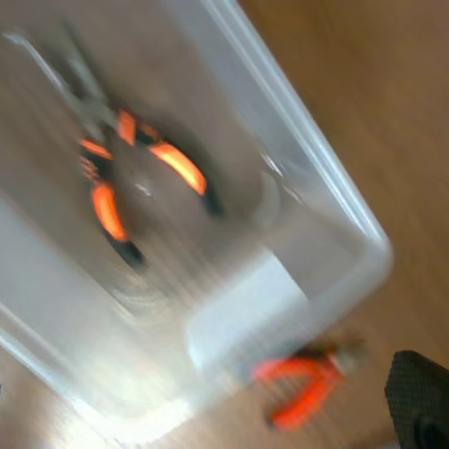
gripper lateral delta to the handle near (95, 157) ... left: 66mm
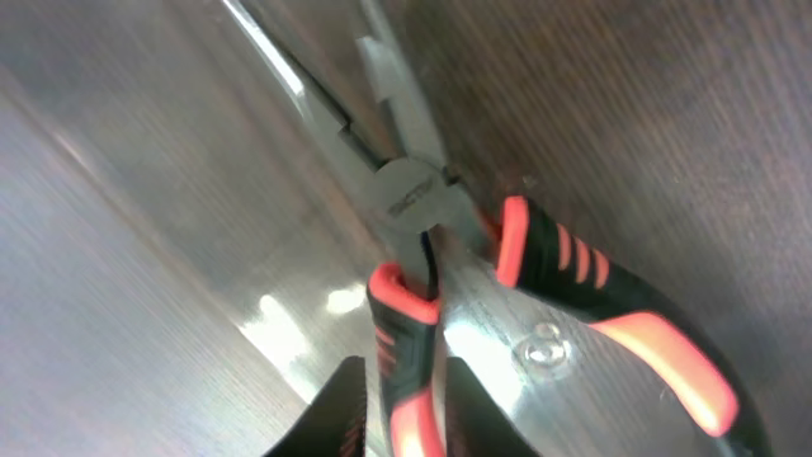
gripper lateral delta to the handle near (560, 271) ... right: 31mm
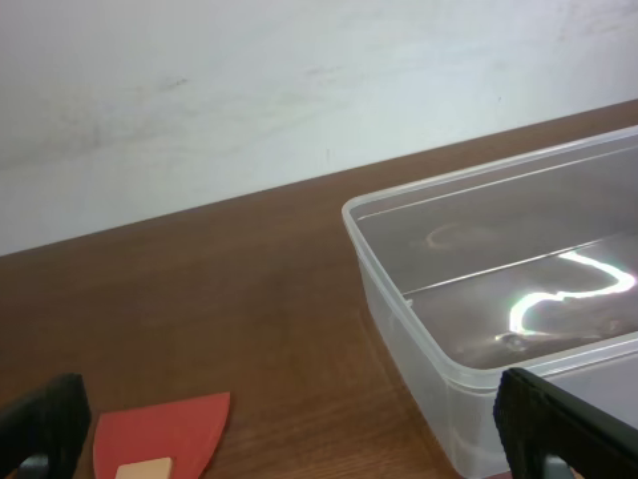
gripper lateral delta to the orange scraper near (174, 430) ... left: 81mm
